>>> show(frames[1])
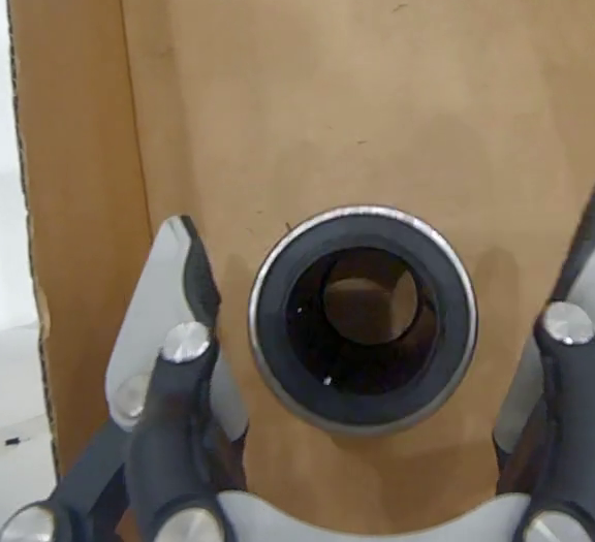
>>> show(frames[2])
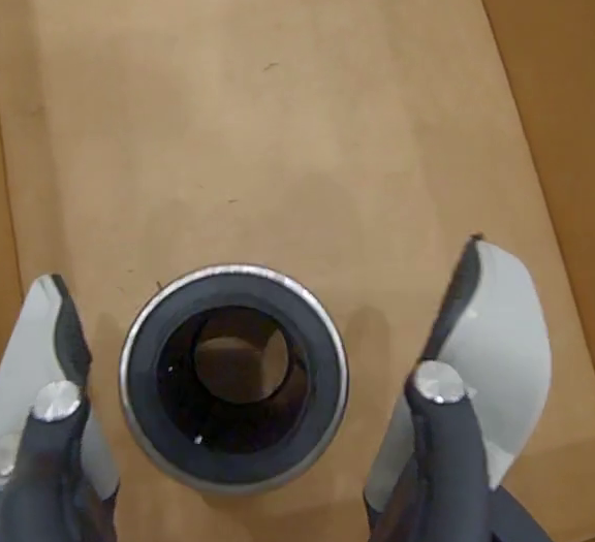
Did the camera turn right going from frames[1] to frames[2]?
Yes.
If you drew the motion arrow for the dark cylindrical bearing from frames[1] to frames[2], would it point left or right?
Left.
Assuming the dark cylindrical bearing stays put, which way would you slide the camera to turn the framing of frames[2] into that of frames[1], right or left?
Left.
